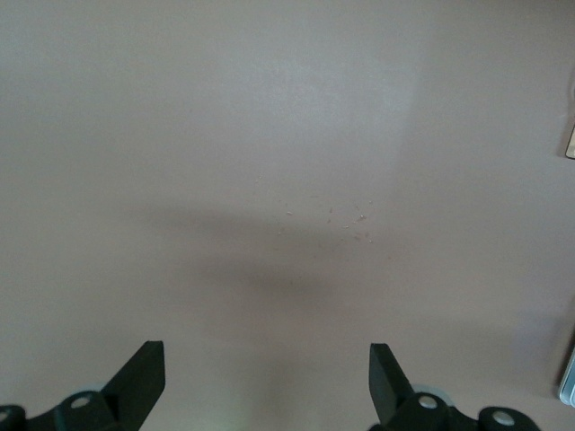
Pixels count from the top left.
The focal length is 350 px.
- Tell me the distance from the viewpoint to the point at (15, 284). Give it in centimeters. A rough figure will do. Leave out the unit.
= 56
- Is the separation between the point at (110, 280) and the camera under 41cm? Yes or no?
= no
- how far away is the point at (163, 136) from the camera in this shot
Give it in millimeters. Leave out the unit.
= 515
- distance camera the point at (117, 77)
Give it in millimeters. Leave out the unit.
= 497
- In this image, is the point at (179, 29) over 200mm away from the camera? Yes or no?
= yes
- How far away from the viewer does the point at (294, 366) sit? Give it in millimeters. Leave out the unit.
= 597
